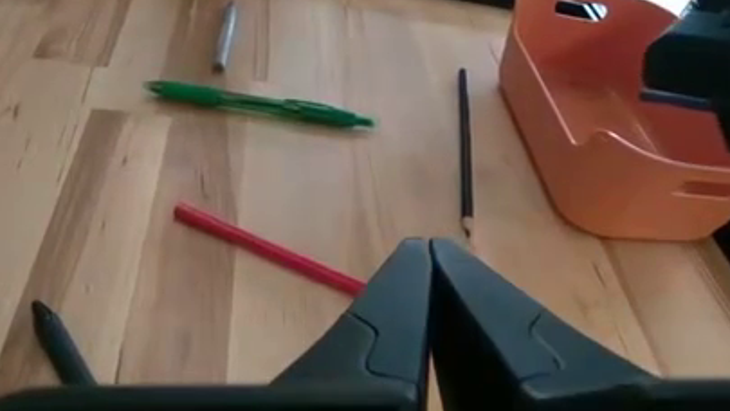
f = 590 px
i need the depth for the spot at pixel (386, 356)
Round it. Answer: ~6 cm
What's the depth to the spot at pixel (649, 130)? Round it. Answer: ~46 cm
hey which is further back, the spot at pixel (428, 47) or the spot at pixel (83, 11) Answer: The spot at pixel (428, 47)
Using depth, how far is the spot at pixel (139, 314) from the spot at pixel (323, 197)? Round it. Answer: ~12 cm
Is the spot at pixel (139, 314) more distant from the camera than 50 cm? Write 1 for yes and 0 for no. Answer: 0
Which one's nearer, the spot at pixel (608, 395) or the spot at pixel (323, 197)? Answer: The spot at pixel (608, 395)
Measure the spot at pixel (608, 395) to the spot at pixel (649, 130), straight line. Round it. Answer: ~47 cm
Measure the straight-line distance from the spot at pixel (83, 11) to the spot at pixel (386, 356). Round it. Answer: ~41 cm
